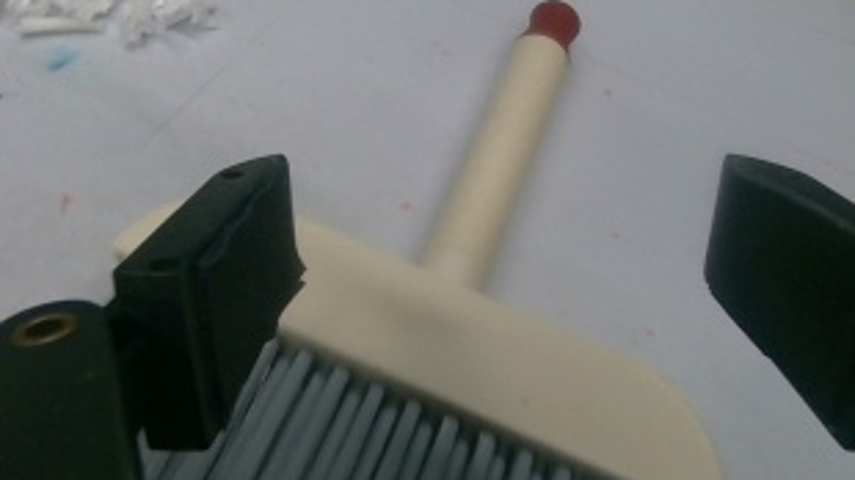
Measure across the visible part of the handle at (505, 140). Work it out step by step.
Actual span ~ 2.1 cm
Endpoints: (479, 130), (533, 151)
Apparent span = sqrt((533 - 479)**2 + (151 - 130)**2) = 58 px
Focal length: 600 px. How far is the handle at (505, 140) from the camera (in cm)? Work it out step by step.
Distance from the camera = focal length * actual span / apparent span = 600 * 2.1 / 58 = 21.7 cm
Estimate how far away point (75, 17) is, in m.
0.219
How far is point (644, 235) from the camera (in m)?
0.215
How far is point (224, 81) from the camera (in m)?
0.216
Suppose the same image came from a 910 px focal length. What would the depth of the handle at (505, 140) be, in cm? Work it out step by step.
Distance from the camera = focal length * actual span / apparent span = 910 * 2.1 / 58 = 32.9 cm
